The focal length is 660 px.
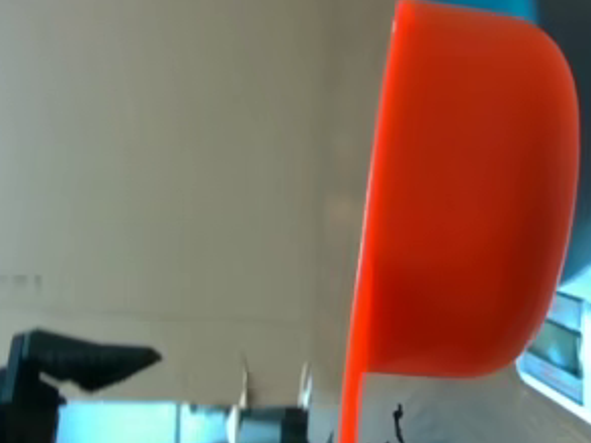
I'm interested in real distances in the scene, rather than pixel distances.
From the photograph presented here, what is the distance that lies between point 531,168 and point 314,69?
992 mm

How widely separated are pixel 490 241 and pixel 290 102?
3.246 feet

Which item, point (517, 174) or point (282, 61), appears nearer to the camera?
point (517, 174)

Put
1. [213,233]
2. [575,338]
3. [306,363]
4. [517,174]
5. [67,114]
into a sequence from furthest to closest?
[306,363] → [213,233] → [67,114] → [575,338] → [517,174]

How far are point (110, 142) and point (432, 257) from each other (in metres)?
0.988

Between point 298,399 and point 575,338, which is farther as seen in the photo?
point 298,399

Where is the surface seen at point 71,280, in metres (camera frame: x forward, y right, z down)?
(1.067, -0.349, 0.094)

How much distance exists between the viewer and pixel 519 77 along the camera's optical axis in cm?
9.5

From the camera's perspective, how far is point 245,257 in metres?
1.109

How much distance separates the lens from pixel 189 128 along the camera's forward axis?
1043 mm

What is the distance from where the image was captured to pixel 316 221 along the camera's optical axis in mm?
1114

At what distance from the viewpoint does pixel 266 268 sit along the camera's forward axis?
3.672 feet

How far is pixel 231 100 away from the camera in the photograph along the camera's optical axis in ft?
3.427

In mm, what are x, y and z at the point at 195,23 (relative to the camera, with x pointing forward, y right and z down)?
(1005, -145, -293)

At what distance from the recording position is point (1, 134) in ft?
3.271

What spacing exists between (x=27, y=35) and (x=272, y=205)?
43.0 cm

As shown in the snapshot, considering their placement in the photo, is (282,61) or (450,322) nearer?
(450,322)

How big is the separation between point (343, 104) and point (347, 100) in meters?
0.016

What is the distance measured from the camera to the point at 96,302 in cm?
108.2

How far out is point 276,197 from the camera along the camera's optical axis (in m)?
1.095

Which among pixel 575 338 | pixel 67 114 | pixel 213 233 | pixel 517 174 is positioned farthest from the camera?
pixel 213 233

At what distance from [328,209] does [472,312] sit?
93.7 cm

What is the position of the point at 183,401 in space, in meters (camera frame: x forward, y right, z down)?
(1.149, -0.192, 0.313)
